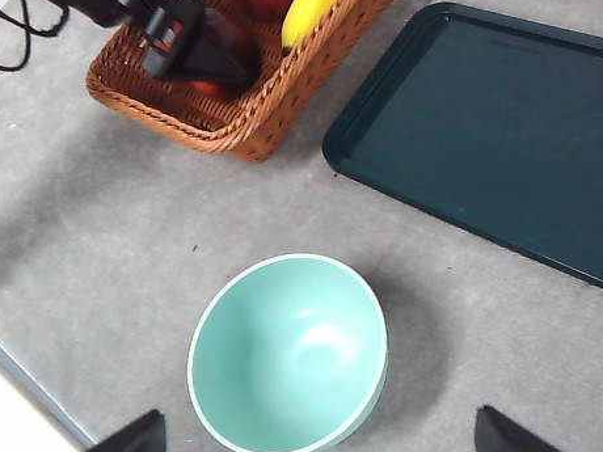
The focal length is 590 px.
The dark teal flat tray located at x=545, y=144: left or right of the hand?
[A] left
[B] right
B

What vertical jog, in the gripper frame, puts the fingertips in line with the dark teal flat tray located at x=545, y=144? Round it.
up: 2 cm

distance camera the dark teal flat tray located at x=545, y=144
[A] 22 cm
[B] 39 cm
B

